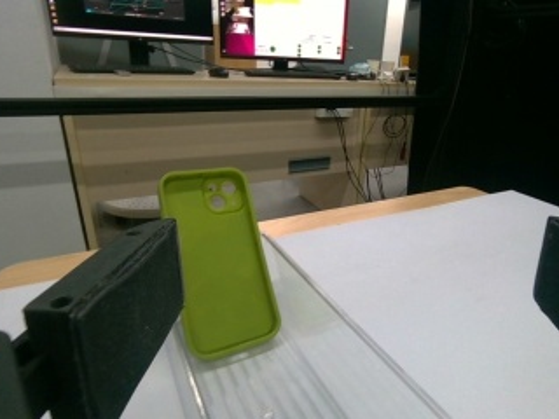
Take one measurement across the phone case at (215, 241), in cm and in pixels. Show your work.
True span ≈ 15.3 cm
Opposite edges: (201, 169), (237, 351)
Span in pixels = √((237 - 201)² + (351 - 169)²) = 186 px
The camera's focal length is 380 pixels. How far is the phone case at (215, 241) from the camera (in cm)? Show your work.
Distance = focal length × true span / span in pixels = 380 × 15.3 / 186 = 31.3 cm
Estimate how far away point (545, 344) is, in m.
0.330
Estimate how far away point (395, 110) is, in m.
1.841
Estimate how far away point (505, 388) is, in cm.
28.3
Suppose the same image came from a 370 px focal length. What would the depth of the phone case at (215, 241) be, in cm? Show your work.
Distance = focal length × true span / span in pixels = 370 × 15.3 / 186 = 30.4 cm
